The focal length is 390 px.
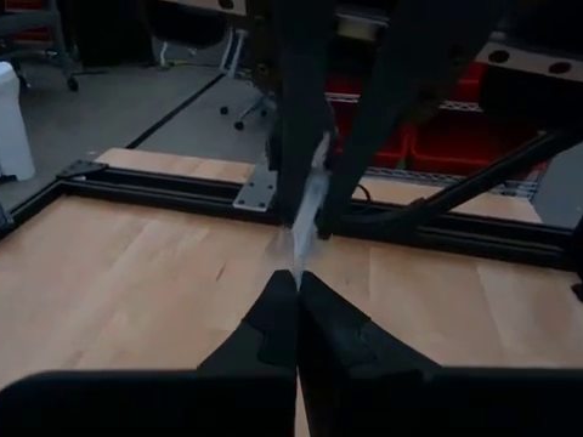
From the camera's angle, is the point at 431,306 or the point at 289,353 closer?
the point at 289,353

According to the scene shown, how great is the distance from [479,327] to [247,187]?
34.5 centimetres

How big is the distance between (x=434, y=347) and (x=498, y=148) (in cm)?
165.6

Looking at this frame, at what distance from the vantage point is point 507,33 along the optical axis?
0.150 m

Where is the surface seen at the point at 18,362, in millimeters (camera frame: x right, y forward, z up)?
(-250, 336, -132)

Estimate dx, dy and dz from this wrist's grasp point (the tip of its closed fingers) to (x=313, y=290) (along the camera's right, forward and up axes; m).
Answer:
(0.004, -0.019, 0.003)

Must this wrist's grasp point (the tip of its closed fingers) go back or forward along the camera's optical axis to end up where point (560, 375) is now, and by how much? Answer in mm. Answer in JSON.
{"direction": "back", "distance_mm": 72}

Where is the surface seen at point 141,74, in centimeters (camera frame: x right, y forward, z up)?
(-158.4, 402.4, 152.0)

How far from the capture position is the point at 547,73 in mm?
156

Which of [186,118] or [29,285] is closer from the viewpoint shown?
[29,285]

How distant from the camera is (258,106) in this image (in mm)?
3168

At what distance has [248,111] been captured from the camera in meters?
3.023

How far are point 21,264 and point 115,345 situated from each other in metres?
0.190

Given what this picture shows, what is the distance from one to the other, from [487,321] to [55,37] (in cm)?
387.5

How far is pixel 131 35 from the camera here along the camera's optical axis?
3.992m

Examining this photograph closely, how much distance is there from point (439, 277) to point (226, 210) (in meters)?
0.285

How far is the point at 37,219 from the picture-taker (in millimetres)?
521

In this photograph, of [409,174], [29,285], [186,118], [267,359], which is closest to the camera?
[267,359]

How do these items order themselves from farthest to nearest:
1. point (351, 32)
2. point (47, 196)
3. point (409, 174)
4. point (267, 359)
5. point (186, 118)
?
point (186, 118), point (409, 174), point (47, 196), point (351, 32), point (267, 359)

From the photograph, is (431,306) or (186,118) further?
(186,118)

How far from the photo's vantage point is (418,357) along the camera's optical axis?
6.3 centimetres

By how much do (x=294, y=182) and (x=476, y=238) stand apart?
0.460 metres

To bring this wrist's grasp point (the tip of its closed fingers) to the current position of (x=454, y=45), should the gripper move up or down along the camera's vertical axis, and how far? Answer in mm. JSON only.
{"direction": "up", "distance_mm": 75}

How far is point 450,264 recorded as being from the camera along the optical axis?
1.638 ft

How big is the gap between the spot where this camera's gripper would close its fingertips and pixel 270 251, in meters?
0.388

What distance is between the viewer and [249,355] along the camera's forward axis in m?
0.061

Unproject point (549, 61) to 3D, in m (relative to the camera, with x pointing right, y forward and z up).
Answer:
(0.093, 0.151, 0.057)
